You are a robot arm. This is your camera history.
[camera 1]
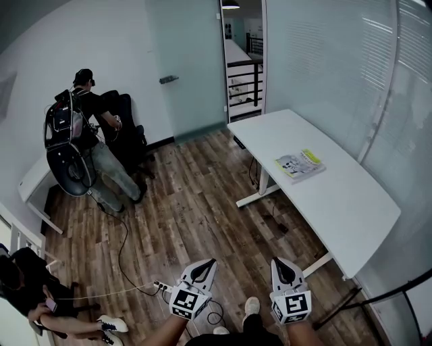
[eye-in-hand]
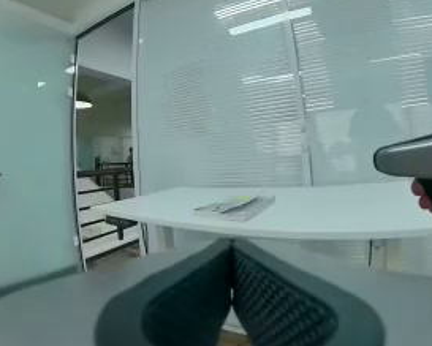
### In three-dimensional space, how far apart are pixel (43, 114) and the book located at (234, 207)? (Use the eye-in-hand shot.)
Roughly 192.8 cm

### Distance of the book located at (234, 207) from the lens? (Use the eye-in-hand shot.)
Roughly 76.0 cm

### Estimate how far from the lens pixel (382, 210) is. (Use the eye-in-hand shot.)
Roughly 60.7 cm

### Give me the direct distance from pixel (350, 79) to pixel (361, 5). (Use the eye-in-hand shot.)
Roughly 38.8 cm

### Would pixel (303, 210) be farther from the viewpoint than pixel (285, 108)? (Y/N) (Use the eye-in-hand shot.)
N

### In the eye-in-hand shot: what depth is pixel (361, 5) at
Roughly 83.7 cm

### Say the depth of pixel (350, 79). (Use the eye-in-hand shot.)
Roughly 93.0 cm

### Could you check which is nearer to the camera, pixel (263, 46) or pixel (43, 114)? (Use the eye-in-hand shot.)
Pixel (263, 46)

